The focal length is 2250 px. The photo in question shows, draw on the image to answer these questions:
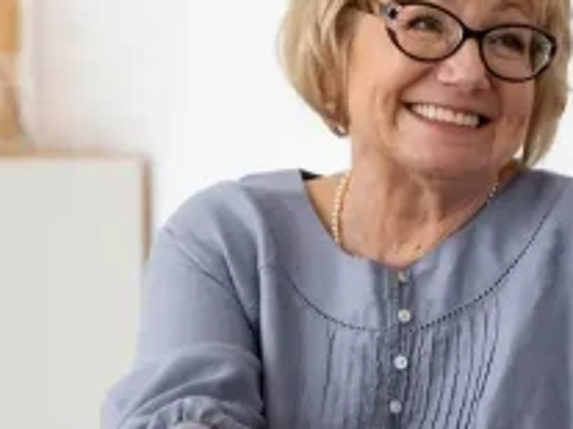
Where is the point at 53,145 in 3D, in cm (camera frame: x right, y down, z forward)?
(-53, -16, 515)

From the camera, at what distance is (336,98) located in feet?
7.51

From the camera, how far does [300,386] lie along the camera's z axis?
214cm

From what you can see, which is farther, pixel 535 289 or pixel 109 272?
pixel 109 272

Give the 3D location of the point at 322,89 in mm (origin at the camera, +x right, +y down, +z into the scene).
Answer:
(37, -126, 2283)

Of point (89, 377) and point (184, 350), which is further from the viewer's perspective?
point (89, 377)

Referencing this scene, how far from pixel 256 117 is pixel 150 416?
8.32 feet

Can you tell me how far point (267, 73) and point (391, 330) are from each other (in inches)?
94.0

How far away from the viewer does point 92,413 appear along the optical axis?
486 cm

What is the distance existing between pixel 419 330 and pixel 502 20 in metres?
0.30

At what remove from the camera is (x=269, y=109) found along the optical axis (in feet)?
14.7

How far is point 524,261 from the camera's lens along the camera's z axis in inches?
85.4

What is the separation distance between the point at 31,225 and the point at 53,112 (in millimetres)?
497

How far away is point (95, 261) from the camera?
4.83 metres

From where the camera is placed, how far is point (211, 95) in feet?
15.3

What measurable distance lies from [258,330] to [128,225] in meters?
2.70

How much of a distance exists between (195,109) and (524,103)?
8.50 ft

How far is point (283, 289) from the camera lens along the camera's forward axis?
7.10 ft

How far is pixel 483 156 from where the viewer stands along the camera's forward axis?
2147 mm

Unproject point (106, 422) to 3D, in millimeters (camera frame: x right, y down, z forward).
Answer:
(-167, 192, 2086)
